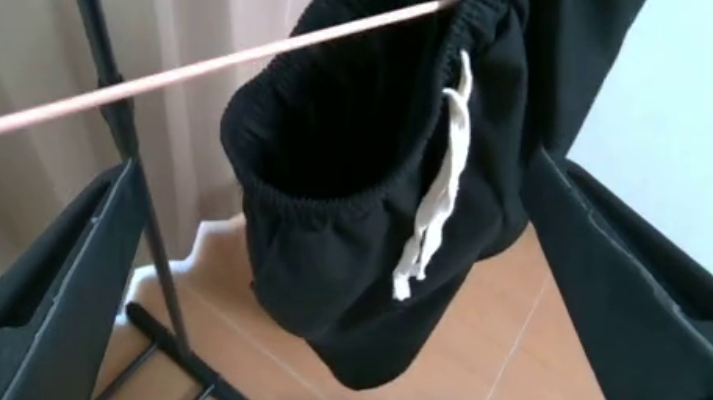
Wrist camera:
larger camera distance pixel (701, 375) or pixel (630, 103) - Pixel (630, 103).
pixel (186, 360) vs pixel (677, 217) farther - Pixel (677, 217).
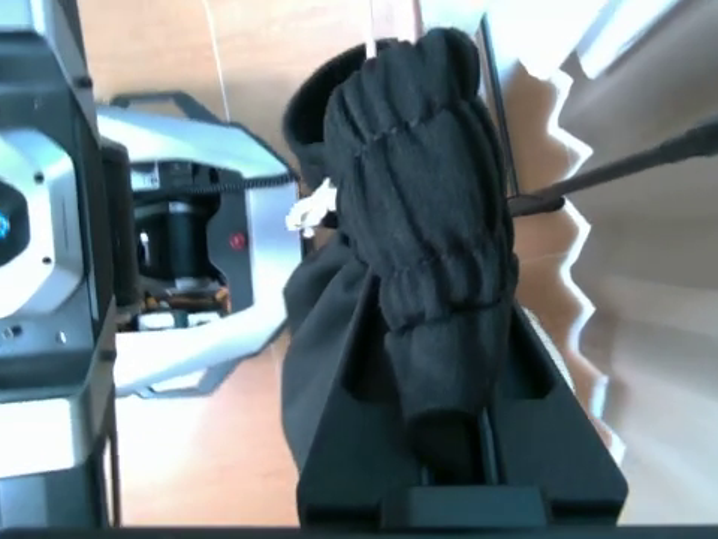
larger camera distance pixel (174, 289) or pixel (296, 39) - Pixel (296, 39).
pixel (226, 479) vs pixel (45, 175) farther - Pixel (226, 479).
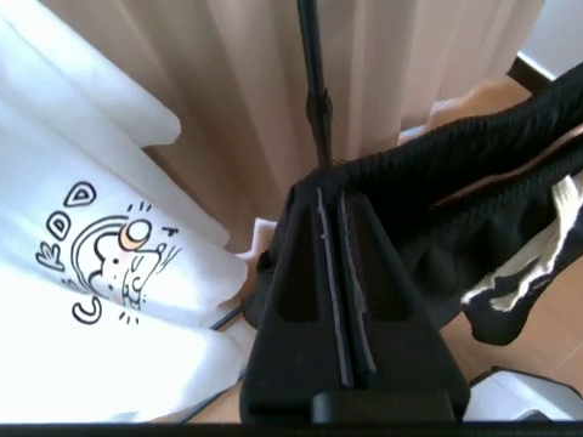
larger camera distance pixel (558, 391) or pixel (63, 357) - Pixel (558, 391).
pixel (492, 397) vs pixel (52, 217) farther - Pixel (492, 397).
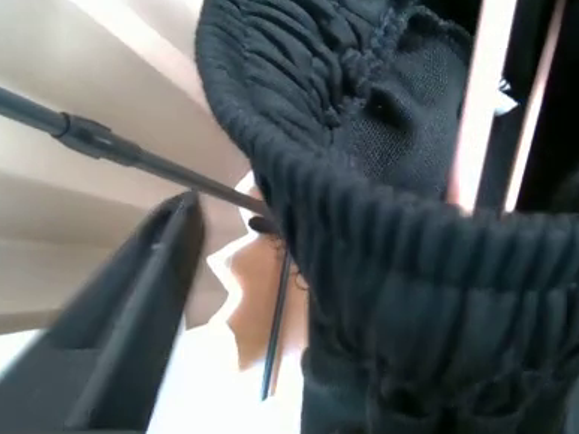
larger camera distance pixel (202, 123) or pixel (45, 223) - Pixel (202, 123).
